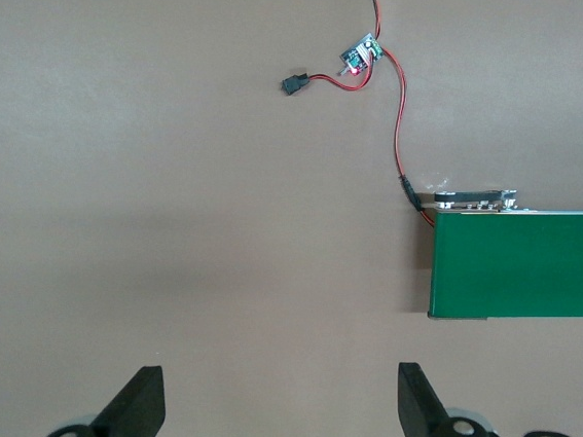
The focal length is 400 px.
further back: pixel 432,264 or pixel 131,341 = pixel 131,341
pixel 131,341 → pixel 432,264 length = 48.7 cm
pixel 217,94 / pixel 385,177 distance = 27.1 cm
point-to-point distance pixel 555,300–pixel 539,4 = 41.1 cm
pixel 555,300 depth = 53.4 cm
